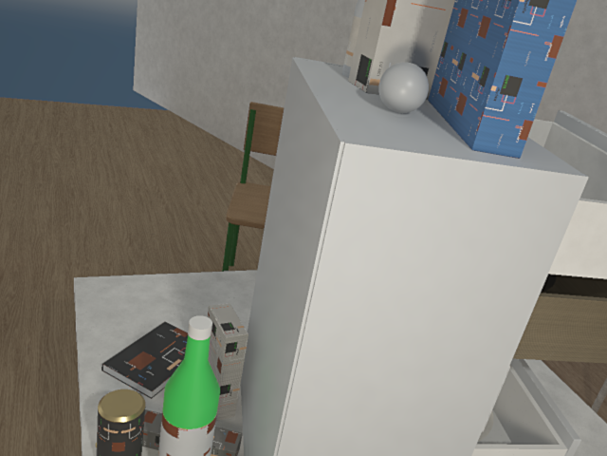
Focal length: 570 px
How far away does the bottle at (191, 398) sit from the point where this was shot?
Roughly 77.0 centimetres from the viewpoint.
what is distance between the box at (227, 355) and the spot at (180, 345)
About 23.4 centimetres, straight-line.
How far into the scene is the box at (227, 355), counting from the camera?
It's about 94.3 centimetres away.
